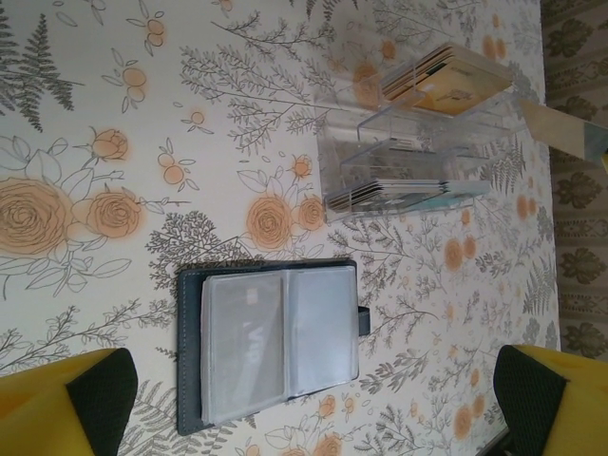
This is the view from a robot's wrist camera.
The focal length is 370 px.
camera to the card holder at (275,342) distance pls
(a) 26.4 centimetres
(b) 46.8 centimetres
(a)
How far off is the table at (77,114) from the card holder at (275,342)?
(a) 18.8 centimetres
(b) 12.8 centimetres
(a)
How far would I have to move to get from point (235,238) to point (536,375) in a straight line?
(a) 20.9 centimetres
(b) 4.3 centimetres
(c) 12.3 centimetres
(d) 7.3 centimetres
(a)
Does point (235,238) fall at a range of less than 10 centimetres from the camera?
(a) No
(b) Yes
(a)
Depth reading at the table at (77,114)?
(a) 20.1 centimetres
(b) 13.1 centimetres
(a)
